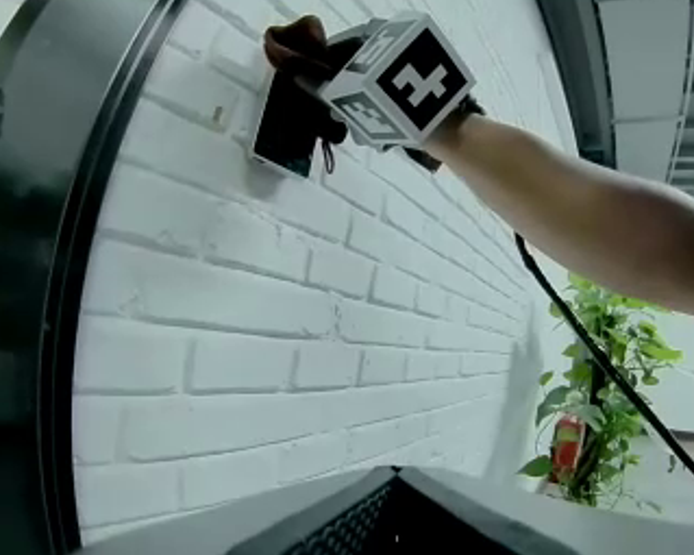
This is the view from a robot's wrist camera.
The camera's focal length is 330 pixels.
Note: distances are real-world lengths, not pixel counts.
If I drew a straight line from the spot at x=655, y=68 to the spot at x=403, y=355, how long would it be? 109.2in.
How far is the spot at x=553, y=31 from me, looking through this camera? 76.1in.
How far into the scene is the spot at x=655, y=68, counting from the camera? 59.9in.
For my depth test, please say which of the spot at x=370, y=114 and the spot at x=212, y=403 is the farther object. The spot at x=212, y=403.
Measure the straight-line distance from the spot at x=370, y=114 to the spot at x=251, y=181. 6.6in.
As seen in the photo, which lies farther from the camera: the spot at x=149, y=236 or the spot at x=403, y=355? The spot at x=403, y=355.
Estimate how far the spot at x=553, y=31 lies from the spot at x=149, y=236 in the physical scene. 119.2in.
